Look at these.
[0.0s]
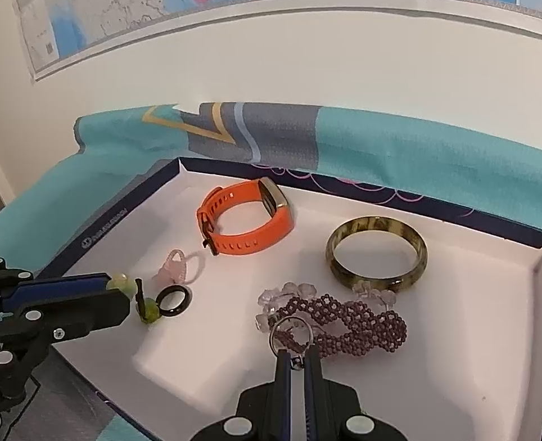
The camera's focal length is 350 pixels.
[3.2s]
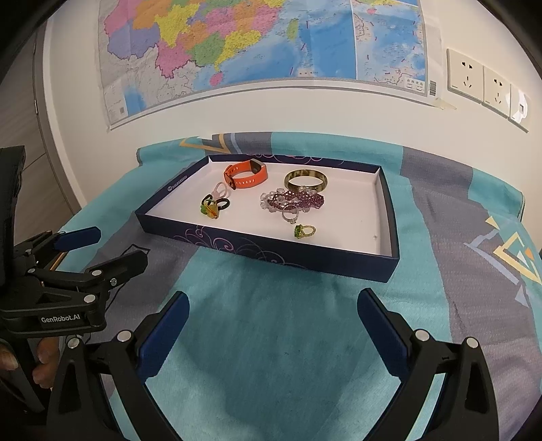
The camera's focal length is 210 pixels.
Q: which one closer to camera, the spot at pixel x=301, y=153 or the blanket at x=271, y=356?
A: blanket at x=271, y=356
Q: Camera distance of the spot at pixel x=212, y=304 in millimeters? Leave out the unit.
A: 161
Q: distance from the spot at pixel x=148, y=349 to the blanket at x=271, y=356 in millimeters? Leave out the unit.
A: 89
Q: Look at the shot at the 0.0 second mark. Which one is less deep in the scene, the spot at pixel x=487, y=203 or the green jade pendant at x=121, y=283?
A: green jade pendant at x=121, y=283
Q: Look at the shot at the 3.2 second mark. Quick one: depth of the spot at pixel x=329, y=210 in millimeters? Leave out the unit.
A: 240
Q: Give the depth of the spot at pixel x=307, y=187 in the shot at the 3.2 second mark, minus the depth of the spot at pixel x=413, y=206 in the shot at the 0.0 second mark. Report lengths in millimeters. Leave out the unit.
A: 59
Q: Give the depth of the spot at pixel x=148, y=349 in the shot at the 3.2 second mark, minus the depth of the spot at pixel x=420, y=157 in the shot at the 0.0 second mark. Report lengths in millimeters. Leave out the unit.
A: -199
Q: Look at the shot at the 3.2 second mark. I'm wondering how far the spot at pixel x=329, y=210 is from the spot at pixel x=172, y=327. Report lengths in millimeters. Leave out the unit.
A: 207
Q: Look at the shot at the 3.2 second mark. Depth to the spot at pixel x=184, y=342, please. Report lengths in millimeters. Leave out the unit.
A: 135
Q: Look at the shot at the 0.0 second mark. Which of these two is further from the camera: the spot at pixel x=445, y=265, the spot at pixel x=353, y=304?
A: spot at pixel x=445, y=265
